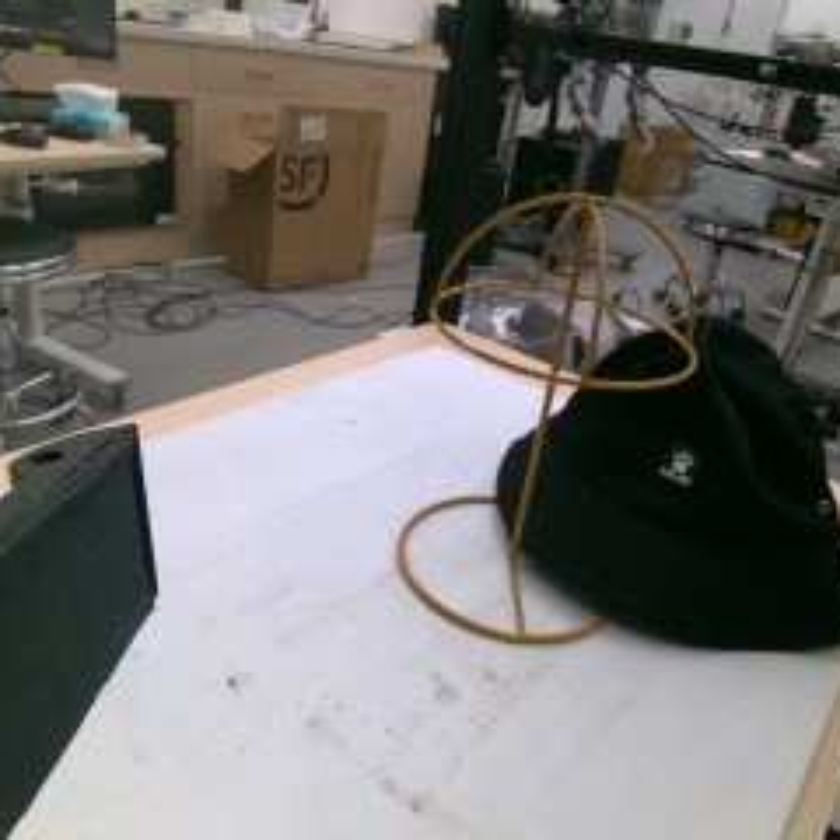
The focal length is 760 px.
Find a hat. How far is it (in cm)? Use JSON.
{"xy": [680, 526], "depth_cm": 50.2}
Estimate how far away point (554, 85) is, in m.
3.720
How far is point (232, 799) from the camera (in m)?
0.347
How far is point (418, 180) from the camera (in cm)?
364.0
